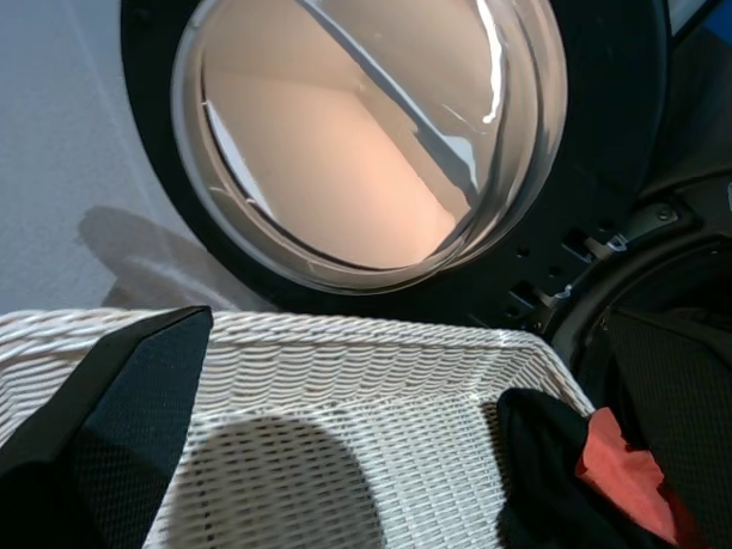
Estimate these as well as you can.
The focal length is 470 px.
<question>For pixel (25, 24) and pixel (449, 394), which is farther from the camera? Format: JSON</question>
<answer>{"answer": "pixel (25, 24)"}</answer>
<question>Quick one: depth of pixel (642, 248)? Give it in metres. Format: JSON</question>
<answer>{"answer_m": 0.391}</answer>
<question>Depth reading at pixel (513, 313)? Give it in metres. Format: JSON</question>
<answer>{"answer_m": 0.436}</answer>
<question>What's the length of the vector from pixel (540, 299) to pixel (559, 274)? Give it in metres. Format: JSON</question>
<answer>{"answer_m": 0.036}</answer>
